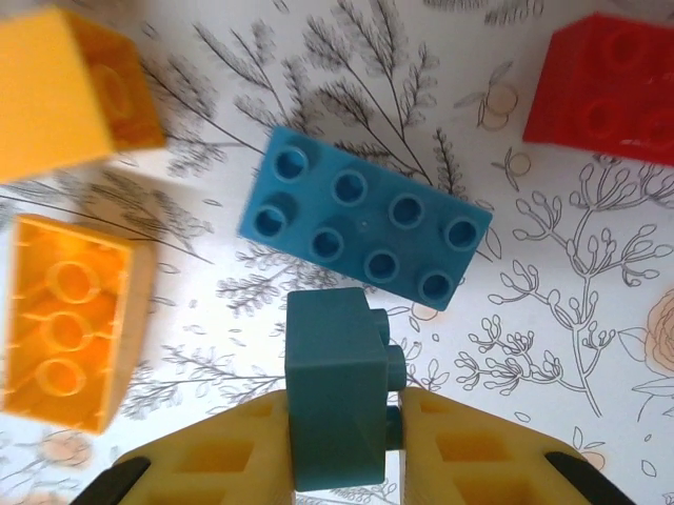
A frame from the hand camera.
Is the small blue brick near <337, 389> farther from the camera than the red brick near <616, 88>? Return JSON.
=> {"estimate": false}
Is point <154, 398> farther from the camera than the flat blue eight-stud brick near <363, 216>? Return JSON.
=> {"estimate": true}
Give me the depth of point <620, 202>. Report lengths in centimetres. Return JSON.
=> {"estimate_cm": 13.0}
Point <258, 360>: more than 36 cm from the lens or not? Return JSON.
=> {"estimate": false}
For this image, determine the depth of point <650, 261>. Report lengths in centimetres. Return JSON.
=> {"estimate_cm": 13.5}
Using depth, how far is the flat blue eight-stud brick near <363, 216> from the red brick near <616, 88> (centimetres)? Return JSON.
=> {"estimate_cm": 7.1}
